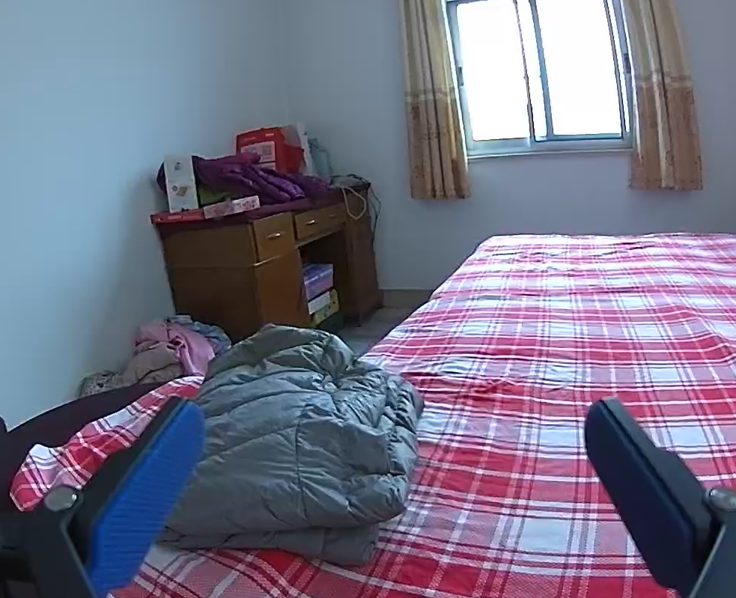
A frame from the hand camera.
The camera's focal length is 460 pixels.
Query: How far is the surface at (224, 241) from me, looking through this camera?
Result: About 184 centimeters.
Query: Is the surface at (535, 20) nearer the camera than the surface at (567, 253), or is it the reverse?
Result: The surface at (567, 253), it seems.
Query: At what distance from the camera does the surface at (690, 273) appear?
Result: It's about 101 centimeters away.
